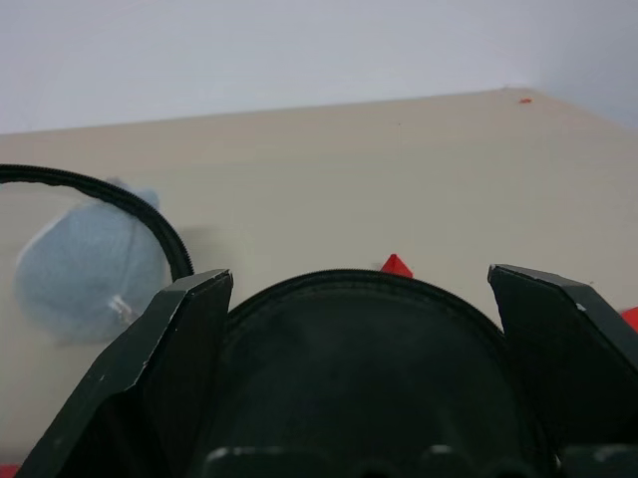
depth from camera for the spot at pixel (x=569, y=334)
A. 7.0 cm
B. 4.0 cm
A
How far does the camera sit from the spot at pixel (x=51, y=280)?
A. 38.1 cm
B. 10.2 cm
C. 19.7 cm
C
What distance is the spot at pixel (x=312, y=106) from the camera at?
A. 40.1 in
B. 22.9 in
B
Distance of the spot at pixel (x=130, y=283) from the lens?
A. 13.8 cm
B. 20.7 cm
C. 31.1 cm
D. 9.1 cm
B
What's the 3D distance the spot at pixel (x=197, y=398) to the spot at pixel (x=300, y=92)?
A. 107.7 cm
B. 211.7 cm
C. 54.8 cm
C
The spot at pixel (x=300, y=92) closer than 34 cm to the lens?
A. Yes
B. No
B
